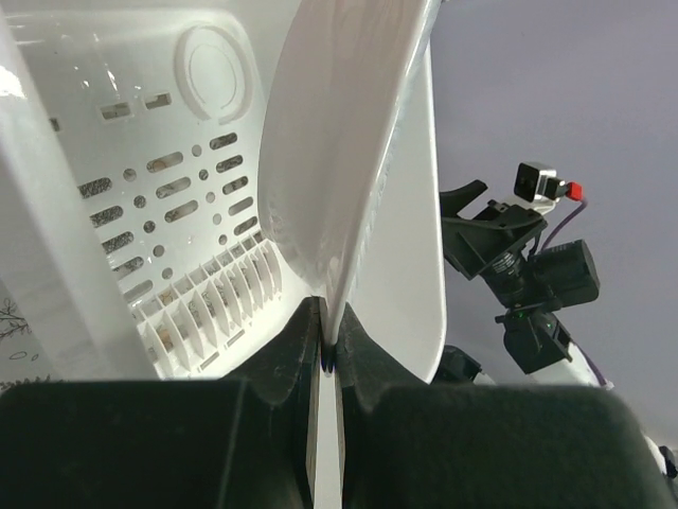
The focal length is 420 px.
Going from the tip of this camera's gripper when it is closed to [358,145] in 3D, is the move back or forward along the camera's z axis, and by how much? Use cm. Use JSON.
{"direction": "back", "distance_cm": 2.8}

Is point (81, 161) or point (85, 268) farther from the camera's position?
point (81, 161)

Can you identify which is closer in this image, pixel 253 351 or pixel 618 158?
pixel 253 351

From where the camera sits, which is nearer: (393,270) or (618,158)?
(393,270)

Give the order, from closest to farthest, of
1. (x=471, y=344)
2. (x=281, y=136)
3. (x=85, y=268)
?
(x=85, y=268), (x=281, y=136), (x=471, y=344)

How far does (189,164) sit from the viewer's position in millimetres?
301

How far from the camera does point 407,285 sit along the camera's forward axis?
0.384m

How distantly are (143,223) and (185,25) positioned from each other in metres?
0.140

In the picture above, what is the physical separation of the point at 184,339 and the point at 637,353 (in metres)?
0.803

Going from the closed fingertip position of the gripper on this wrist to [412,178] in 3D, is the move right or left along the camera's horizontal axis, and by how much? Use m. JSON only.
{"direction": "right", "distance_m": 0.067}

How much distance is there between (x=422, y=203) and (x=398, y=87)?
238 mm

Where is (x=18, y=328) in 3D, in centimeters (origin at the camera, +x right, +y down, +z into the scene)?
(-18.5, 4.1, 24.4)

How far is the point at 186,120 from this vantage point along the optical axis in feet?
0.966

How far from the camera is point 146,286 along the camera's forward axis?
0.283 meters

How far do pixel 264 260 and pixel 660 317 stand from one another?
71.1 centimetres

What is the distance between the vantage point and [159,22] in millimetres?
268

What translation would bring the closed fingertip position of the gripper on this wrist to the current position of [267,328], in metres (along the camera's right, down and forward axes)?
(-0.059, 0.048, 0.246)

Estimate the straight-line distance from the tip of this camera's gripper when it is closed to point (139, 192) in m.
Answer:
0.184

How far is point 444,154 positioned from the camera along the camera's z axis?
79.0cm

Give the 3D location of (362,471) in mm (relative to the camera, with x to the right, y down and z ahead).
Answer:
(3, 22, 42)

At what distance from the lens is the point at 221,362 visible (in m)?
0.349

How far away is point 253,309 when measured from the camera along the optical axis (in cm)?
37.2

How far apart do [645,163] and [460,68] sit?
0.331 meters

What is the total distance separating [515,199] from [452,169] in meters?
0.303

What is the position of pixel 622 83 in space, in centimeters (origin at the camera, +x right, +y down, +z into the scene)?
(43.6, -26.1, 61.3)

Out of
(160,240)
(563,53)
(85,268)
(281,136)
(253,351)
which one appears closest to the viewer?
(85,268)

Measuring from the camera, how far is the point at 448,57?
0.724m
